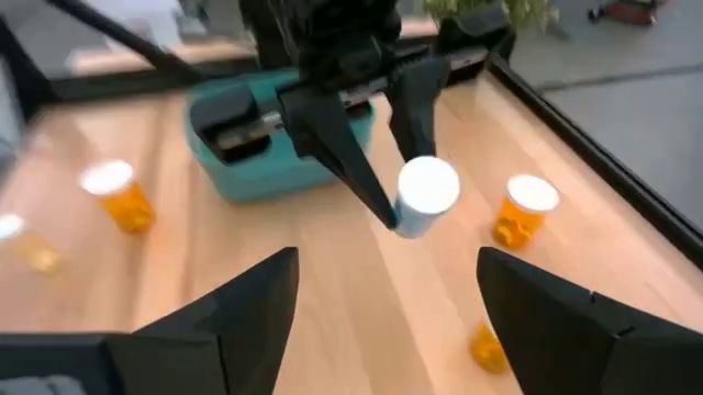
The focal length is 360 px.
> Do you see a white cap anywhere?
yes
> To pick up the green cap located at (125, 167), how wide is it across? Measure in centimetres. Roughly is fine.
No green cap in view, so I can't say.
